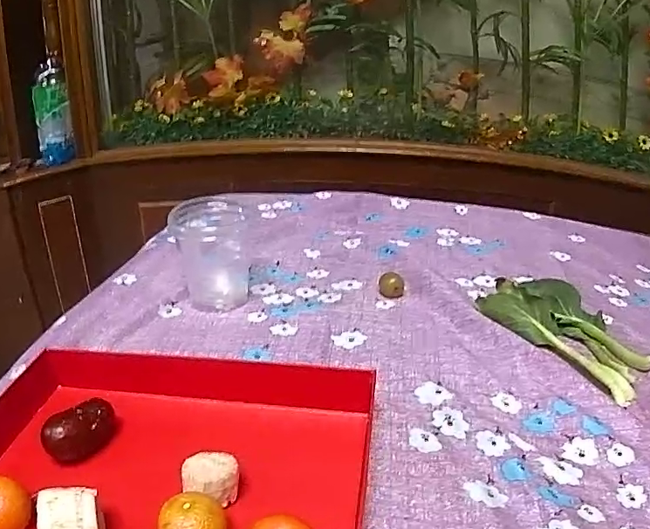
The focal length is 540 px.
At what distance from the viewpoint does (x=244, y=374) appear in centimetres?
33.0

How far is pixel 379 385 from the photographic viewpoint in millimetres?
363

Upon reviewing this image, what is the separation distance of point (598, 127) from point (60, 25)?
150.3 cm

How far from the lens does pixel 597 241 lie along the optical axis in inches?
26.81

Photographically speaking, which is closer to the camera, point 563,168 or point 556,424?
point 556,424

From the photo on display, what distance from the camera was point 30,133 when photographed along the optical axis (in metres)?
1.429

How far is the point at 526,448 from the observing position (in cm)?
29.7

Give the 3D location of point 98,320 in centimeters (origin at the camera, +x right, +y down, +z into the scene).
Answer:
(-19.4, 4.2, 43.2)

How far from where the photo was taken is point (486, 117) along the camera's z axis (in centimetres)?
138.8

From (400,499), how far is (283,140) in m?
1.233

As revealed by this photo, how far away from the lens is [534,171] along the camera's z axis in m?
1.344

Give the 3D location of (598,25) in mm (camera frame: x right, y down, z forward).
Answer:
(765, -720, 1272)

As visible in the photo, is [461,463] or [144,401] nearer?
[461,463]

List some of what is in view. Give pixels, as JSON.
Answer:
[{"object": "red tray", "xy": [354, 481]}]

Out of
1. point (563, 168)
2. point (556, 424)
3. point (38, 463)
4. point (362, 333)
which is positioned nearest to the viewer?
point (38, 463)

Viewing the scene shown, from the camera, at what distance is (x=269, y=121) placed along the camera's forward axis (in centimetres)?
142.6

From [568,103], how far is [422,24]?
44.6 cm

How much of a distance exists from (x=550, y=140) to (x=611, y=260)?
86.2 centimetres
